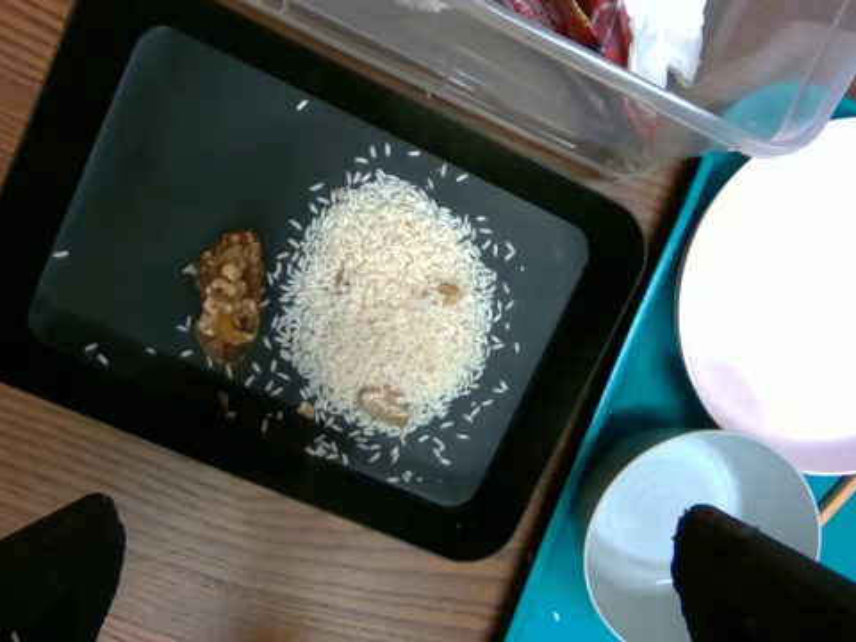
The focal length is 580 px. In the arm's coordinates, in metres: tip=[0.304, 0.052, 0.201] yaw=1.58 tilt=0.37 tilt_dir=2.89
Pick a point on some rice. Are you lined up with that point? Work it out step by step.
Rice: at (370, 329)
Going straight down, the gripper lands at: (359, 349)
Offset right in the picture ≈ 0.005 m
Offset up in the picture ≈ 0.010 m
Picture right, in the arm's axes = (cos(yaw), sin(yaw)) = (cos(1.58), sin(1.58)) = (-0.009, 1.000)
Picture up, in the arm's axes = (-sin(yaw), cos(yaw)) = (-1.000, -0.009)
Move = offset right · picture right + offset up · picture up = 0.005 · (-0.009, 1.000) + 0.010 · (-1.000, -0.009) = (-0.010, 0.005) m
Goal = tip + move = (0.304, 0.052) + (-0.010, 0.005) = (0.294, 0.057) m
Length of the move = √((-0.010)² + 0.005²) = 0.011 m
Lined up (within 0.02 m)? 0.011 < 0.02, so yes
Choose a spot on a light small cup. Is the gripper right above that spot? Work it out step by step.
Light small cup: at (671, 471)
Going straight down, the gripper lands at: (359, 349)
Offset right in the picture ≈ 0.170 m
Offset up in the picture ≈ -0.068 m
Picture right, in the arm's axes = (cos(yaw), sin(yaw)) = (cos(1.58), sin(1.58)) = (-0.009, 1.000)
Picture up, in the arm's axes = (-sin(yaw), cos(yaw)) = (-1.000, -0.009)
Move = offset right · picture right + offset up · picture up = 0.170 · (-0.009, 1.000) + (-0.068) · (-1.000, -0.009) = (0.066, 0.171) m
Goal = tip + move = (0.304, 0.052) + (0.066, 0.171) = (0.370, 0.223) m
Length of the move = √(0.066² + 0.171²) = 0.183 m
Lined up (within 0.02 m)? 0.183 ≥ 0.02, so no
